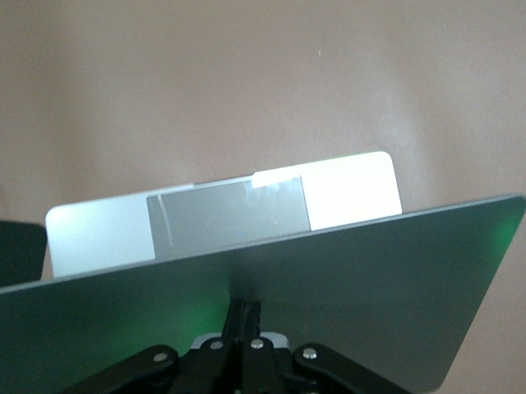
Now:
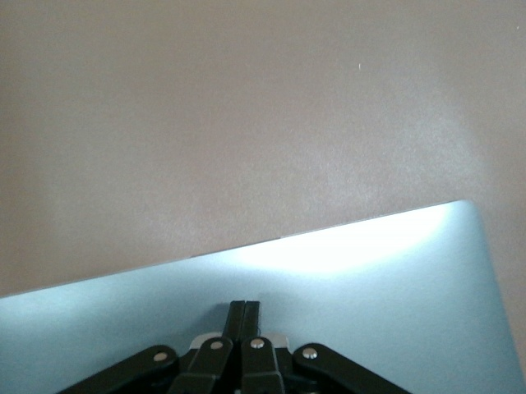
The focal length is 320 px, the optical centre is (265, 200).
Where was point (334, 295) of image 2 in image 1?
[291, 214]
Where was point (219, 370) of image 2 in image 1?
on the gripper
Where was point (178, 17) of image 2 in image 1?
[186, 13]
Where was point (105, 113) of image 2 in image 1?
[134, 84]
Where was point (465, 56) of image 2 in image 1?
[401, 46]
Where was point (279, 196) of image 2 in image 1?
[255, 146]
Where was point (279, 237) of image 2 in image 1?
[254, 174]
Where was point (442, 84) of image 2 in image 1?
[382, 67]
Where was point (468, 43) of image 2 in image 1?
[404, 36]
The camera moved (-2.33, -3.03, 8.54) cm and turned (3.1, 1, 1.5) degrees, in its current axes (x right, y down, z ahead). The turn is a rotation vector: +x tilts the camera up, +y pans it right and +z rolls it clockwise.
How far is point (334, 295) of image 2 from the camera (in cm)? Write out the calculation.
Match in image 1: (291, 214)
Lens distortion: small
Corrected for the turn = (291, 214) rotated by (-3.1, -1, -1.5) degrees = (286, 231)
Shift in y = 231 - 295 = -64 px
Pixels from centre = 231 - 200 = 31 px
Depth = (focal length * move down - pixels from centre * move ahead) / shift = (320 * (-3.03) - 31 * 8.54) / (-64) = (-969.6 - 264.74) / (-64) = -1234.34 / (-64) = 19.3 cm
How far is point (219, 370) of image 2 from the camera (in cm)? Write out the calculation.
Match in image 1: it moves with the camera, so can't triangulate
Depth ≈ 10.0 cm
